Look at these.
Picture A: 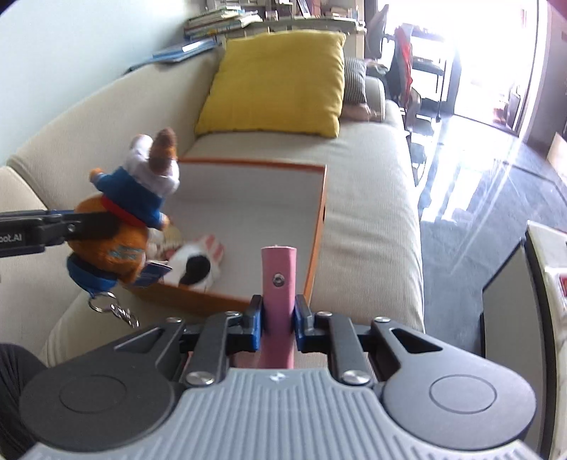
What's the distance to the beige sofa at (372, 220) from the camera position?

47.3 cm

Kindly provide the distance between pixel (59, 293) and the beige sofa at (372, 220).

64.6 cm

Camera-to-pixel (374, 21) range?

99.4 cm

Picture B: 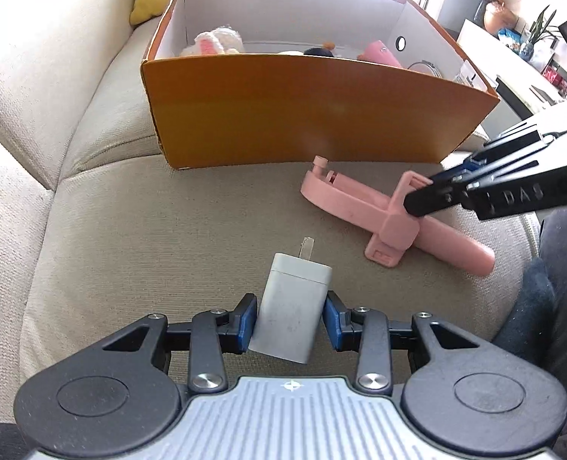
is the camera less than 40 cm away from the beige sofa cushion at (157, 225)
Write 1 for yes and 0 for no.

1

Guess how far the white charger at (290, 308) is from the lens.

12.8 cm

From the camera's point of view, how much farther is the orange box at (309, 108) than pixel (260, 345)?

6.0 cm

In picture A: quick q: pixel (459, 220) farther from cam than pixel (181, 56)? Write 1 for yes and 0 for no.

1

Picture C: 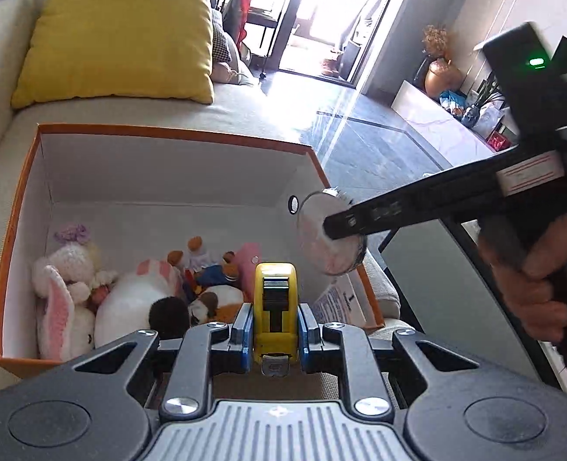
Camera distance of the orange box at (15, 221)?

17.9 cm

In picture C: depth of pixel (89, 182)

29.7 cm

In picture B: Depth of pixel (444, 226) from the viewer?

18.9 cm

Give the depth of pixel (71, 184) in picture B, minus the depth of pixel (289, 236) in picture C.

-17.7 cm

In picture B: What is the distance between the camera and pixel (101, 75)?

36.3 cm

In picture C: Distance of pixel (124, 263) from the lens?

30.0 cm

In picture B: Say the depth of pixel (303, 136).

21.6 cm

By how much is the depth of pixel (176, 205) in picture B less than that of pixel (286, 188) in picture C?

18.2 cm

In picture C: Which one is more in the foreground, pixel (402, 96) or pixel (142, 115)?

Pixel (142, 115)

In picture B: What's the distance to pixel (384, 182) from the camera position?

24.7 cm

